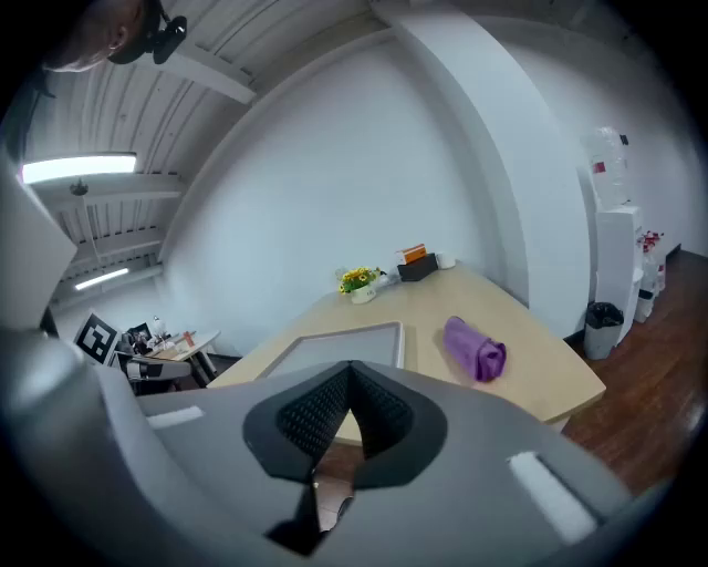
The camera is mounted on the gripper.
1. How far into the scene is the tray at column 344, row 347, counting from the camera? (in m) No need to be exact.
0.45 m.
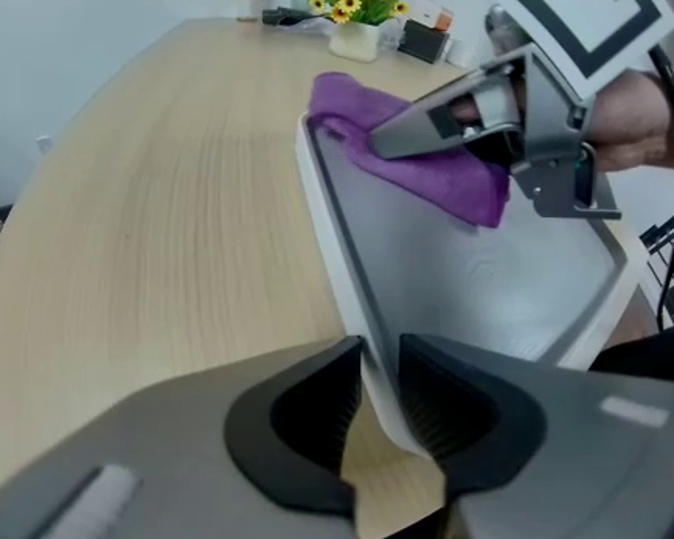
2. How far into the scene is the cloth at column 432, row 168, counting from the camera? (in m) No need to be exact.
0.15 m.
